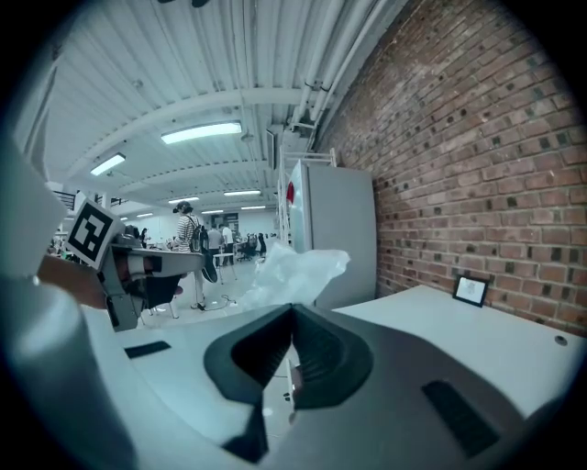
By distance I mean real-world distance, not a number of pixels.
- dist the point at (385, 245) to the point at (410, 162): 58 centimetres
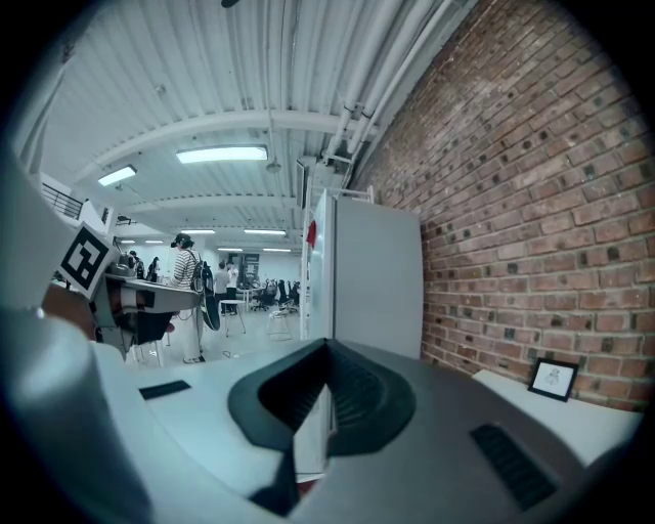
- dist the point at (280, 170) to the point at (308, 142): 76 centimetres
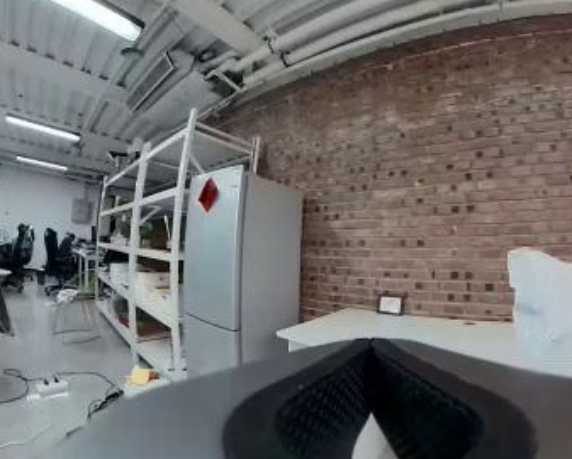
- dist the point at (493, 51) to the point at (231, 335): 221 centimetres
